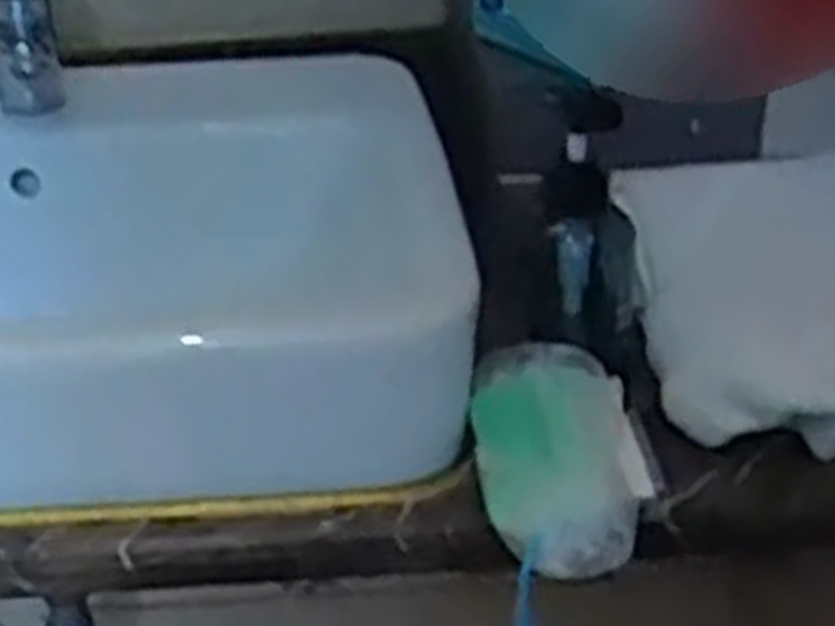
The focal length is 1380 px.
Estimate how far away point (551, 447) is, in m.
0.642
